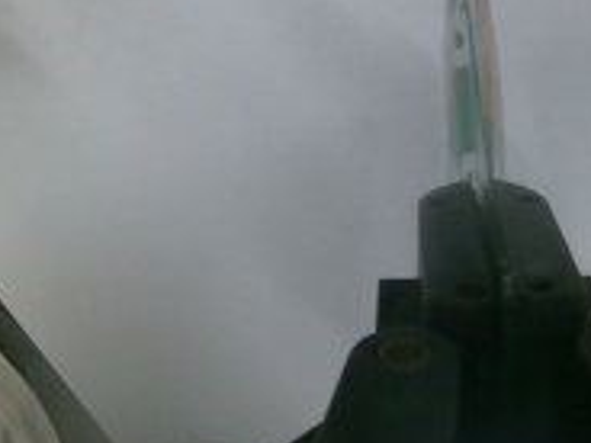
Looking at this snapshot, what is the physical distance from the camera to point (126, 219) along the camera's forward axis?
0.377 m

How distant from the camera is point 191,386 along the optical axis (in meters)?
0.375

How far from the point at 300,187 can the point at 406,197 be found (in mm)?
53

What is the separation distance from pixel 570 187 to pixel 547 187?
0.010 metres

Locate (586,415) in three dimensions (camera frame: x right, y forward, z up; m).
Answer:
(0.030, 0.070, -0.021)

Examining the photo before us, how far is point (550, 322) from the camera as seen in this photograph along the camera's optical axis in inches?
3.19

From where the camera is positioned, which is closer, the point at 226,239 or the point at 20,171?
the point at 226,239

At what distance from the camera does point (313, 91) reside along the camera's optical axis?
33.9cm

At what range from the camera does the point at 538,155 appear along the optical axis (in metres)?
0.310

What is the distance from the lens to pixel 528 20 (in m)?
0.307

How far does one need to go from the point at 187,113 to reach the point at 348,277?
0.114 meters

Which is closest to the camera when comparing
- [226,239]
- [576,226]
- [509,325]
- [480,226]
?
[509,325]

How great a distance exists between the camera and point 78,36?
0.375 meters

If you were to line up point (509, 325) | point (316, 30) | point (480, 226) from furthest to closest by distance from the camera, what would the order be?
point (316, 30) > point (480, 226) > point (509, 325)

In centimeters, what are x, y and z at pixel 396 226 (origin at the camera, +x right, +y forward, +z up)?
(4.9, 33.3, -0.2)

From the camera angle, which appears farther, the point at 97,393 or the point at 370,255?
the point at 97,393

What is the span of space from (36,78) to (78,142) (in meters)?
0.040

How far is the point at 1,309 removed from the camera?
0.530 metres

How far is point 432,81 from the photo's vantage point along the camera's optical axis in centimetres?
32.1

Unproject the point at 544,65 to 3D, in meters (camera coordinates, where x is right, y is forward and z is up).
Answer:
(0.115, 0.306, 0.072)

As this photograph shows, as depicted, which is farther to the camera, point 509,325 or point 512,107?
point 512,107

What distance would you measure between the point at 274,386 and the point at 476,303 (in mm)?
288

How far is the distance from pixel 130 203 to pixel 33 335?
0.302ft
